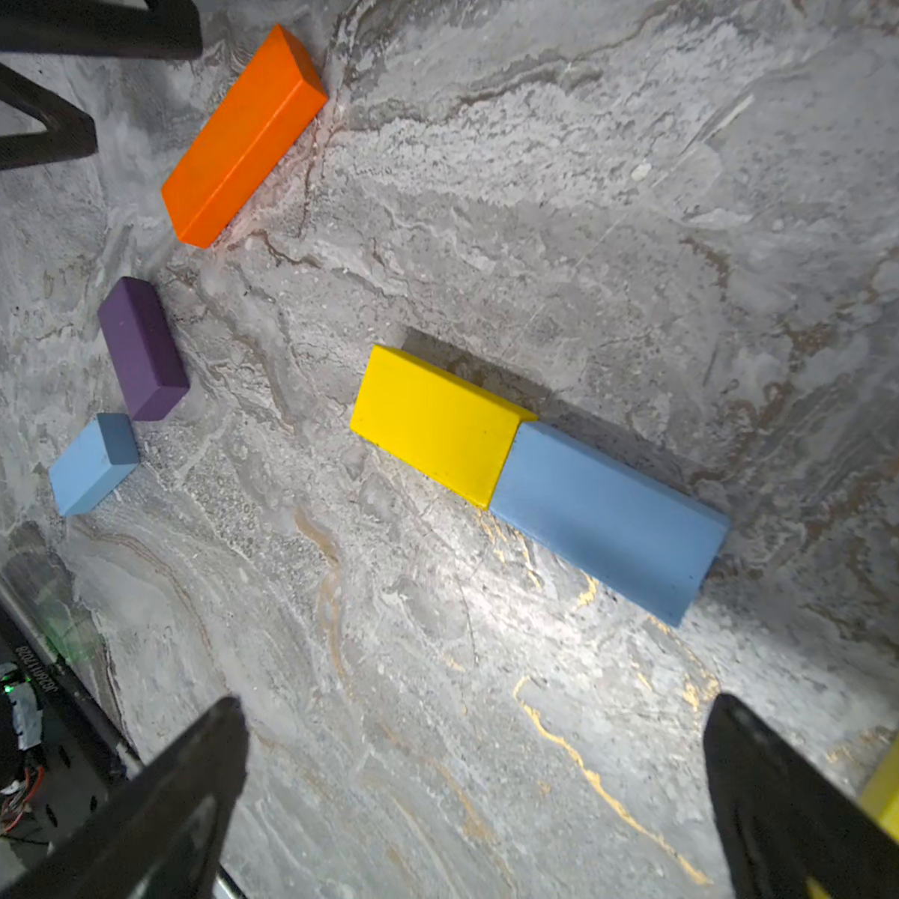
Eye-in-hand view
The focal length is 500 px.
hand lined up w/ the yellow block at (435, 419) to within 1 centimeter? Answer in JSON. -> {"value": false}
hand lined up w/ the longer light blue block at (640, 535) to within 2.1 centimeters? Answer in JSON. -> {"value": false}
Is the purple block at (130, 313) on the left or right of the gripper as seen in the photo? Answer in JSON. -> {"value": "left"}
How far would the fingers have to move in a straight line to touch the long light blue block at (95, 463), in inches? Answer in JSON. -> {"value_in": 10.3}
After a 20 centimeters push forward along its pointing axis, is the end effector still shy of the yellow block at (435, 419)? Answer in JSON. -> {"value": false}
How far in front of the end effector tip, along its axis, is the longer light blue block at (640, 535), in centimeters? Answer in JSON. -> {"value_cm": 4.5}
